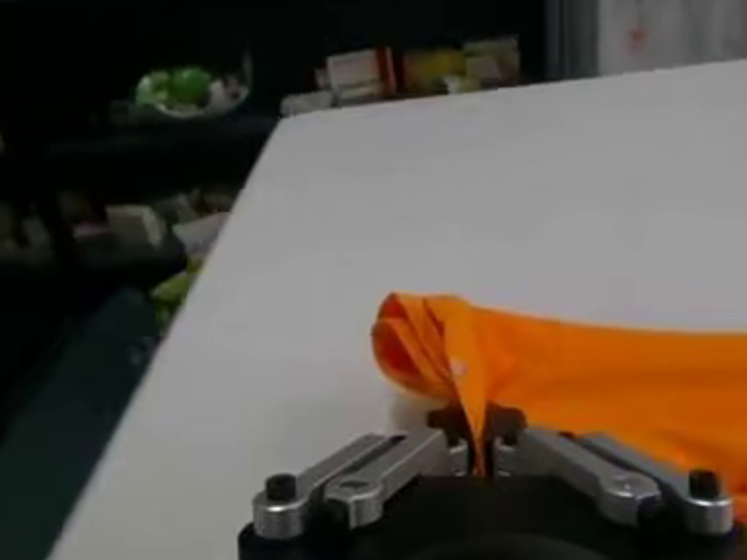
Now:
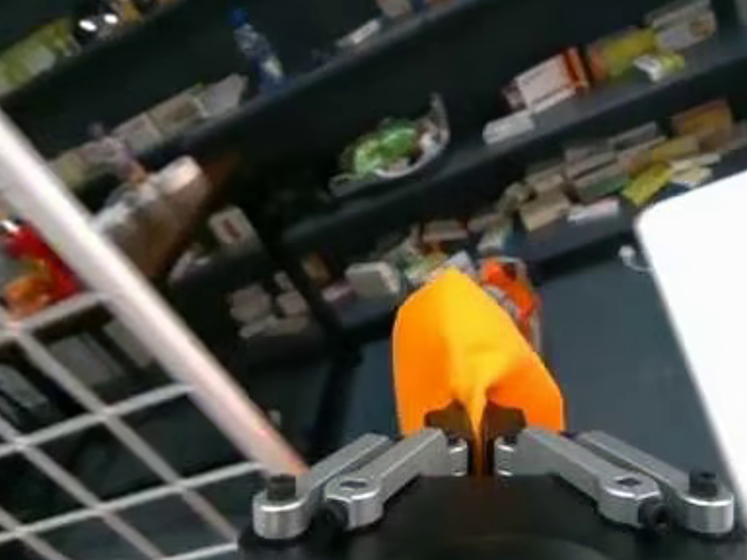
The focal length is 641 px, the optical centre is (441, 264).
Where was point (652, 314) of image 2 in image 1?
hidden
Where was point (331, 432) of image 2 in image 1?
[34, 373]
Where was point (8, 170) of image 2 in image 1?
out of view
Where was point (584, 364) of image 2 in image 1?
hidden
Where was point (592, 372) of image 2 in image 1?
hidden
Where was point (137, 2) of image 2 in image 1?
out of view
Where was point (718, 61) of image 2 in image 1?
hidden
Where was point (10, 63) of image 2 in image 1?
out of view
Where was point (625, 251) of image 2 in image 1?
hidden
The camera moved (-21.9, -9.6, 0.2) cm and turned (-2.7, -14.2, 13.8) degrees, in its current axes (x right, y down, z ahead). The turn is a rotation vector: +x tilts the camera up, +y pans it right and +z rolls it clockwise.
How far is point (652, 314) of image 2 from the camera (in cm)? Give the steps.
In image 1: hidden, so can't triangulate
Depth ≈ 168.9 cm
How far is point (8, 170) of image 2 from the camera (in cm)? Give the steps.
In image 1: out of view, so can't triangulate
Depth ≈ 57.2 cm
